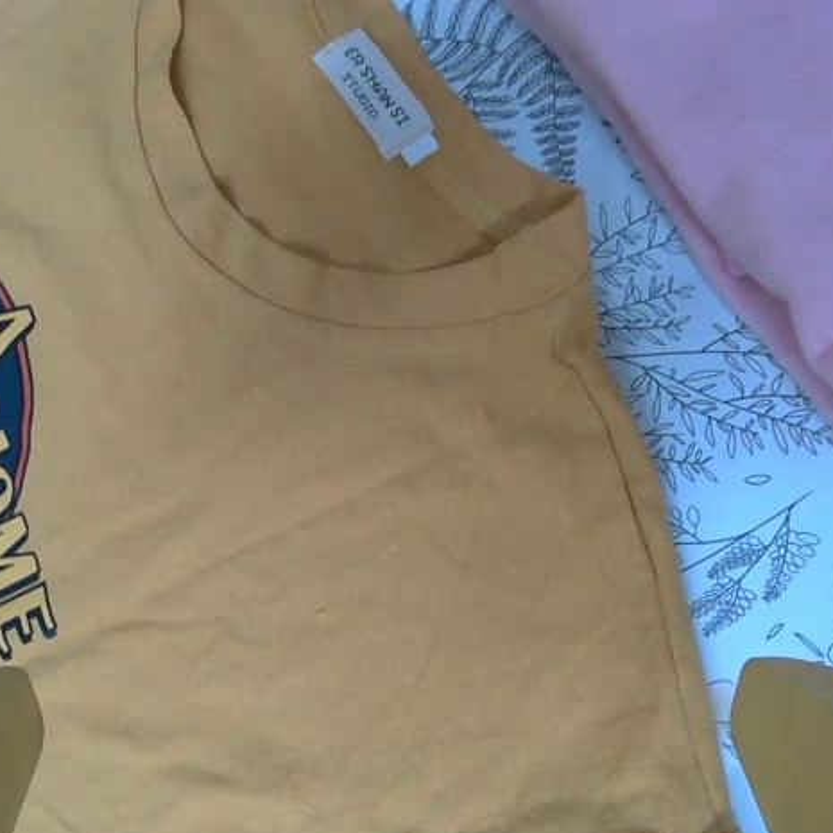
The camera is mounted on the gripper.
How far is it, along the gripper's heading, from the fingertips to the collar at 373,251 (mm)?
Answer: 137mm
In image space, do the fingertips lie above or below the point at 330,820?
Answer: above
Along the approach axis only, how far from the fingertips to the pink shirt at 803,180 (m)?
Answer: 0.08m
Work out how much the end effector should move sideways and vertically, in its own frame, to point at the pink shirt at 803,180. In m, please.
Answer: right by 0.09m and up by 0.06m
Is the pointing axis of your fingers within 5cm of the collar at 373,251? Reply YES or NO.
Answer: YES
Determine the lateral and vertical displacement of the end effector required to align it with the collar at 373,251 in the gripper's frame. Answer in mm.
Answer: left by 1mm and up by 32mm
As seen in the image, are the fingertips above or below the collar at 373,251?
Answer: below
